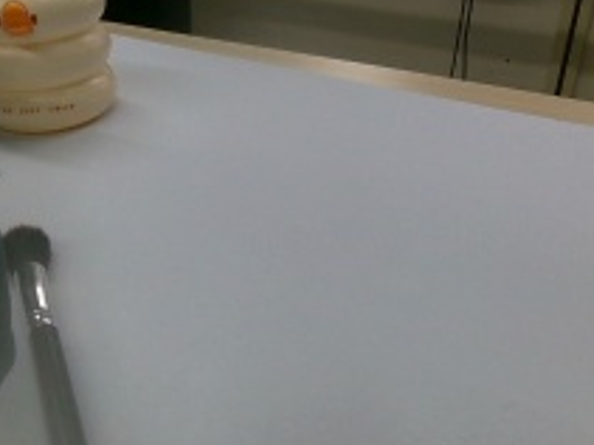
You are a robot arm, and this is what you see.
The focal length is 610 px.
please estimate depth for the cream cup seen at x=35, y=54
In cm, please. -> 38.4 centimetres.
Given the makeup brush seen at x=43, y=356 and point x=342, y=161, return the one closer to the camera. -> The makeup brush seen at x=43, y=356.
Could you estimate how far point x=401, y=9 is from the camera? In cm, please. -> 155.1 centimetres.
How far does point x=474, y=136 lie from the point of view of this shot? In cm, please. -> 41.3 centimetres.
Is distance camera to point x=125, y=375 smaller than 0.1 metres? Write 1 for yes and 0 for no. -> 0
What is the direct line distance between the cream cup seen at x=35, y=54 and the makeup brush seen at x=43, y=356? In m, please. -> 0.236 metres.
